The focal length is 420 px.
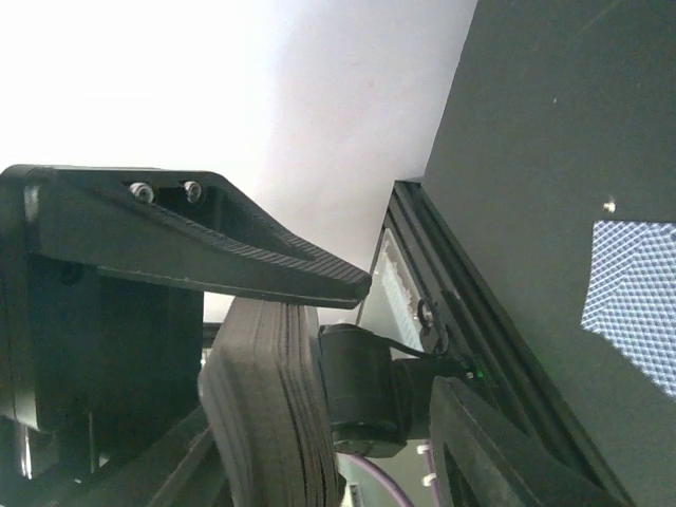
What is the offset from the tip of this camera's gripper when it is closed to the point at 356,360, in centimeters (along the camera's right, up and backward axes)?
(1.4, -4.3, -20.3)

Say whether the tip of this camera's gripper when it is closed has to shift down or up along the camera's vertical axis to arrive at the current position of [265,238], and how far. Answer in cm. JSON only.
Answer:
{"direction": "up", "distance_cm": 3.8}

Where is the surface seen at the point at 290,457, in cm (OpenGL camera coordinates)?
(-0.7, -3.4, -6.9)

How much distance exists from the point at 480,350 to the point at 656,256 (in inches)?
6.16

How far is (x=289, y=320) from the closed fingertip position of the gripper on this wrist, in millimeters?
25

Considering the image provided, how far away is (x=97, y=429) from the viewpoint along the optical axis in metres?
0.12

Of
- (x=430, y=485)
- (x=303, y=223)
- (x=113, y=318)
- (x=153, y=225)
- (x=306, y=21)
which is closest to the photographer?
(x=153, y=225)

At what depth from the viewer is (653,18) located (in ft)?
0.68

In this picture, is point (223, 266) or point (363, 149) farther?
point (363, 149)

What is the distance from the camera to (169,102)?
472 millimetres

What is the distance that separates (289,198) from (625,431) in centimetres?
44.7

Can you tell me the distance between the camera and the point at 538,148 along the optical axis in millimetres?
289

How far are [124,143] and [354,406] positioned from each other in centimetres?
41.5

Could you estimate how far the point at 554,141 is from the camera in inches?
10.76

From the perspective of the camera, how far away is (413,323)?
46.5 centimetres

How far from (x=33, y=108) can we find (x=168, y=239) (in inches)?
19.56

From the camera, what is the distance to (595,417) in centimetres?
22.7

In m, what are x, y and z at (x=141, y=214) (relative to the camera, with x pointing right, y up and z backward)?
(-0.044, 0.009, -0.093)

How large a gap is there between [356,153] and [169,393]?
0.44 m

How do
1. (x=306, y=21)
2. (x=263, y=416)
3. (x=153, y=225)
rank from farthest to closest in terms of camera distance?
(x=306, y=21) → (x=153, y=225) → (x=263, y=416)

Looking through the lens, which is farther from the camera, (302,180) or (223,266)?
(302,180)

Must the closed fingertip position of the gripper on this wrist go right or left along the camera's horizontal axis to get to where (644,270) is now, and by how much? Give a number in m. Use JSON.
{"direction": "right", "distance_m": 0.152}

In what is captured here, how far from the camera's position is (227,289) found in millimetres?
95

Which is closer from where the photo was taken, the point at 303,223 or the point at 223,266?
the point at 223,266

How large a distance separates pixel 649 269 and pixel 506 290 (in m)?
0.12

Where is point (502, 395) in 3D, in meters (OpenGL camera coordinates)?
(0.121, -0.101, -0.295)

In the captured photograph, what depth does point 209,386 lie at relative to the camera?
67mm
